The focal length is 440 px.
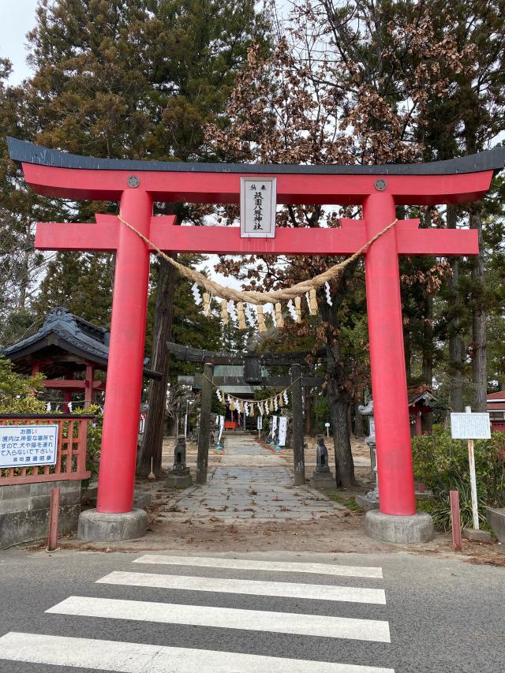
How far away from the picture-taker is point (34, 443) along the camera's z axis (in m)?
6.04

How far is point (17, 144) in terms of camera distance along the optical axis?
668 cm

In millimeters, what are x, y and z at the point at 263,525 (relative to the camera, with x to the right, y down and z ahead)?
(191, 3155, 7391)

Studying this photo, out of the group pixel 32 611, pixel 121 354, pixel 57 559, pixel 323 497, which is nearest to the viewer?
pixel 32 611

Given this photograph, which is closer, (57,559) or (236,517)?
(57,559)

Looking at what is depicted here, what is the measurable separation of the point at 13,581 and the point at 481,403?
1117cm

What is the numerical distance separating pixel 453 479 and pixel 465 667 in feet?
15.5

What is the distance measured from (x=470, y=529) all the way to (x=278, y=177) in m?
5.82

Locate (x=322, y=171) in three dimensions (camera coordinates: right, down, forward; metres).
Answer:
(1.08, -2.55, 6.85)

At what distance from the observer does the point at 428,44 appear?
10586 mm

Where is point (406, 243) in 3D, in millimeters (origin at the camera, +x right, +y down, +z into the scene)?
(2396, -1446, 6891)

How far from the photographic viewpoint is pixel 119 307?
6.61 meters

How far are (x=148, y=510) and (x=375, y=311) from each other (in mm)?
5789

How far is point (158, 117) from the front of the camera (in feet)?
44.9

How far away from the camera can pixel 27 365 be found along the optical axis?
1170 cm

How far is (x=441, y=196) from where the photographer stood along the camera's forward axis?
22.7ft

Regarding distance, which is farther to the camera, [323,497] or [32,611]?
[323,497]

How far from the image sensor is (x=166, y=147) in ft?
42.1

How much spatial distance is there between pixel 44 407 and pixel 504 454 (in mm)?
7672

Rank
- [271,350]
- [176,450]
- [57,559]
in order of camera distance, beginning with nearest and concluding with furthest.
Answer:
[57,559] → [176,450] → [271,350]

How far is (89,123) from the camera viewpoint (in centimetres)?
1231

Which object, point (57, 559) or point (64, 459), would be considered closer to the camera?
point (57, 559)

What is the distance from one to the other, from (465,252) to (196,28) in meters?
11.5
